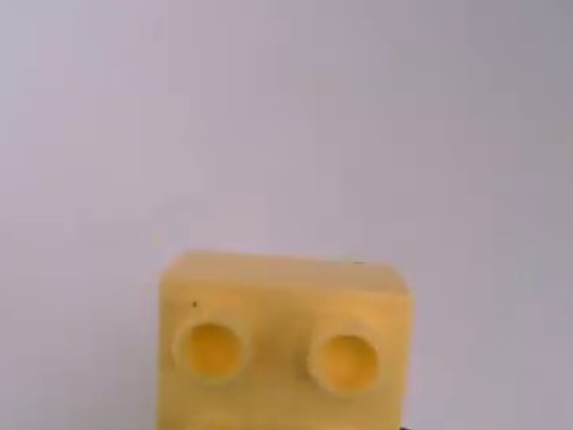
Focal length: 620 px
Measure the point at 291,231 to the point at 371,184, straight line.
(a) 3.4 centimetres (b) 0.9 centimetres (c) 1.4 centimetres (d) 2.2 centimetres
a

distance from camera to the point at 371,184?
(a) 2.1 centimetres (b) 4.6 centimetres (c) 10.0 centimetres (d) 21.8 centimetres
d

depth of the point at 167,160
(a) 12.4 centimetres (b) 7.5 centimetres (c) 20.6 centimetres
c

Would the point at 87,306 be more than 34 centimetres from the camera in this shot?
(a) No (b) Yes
a

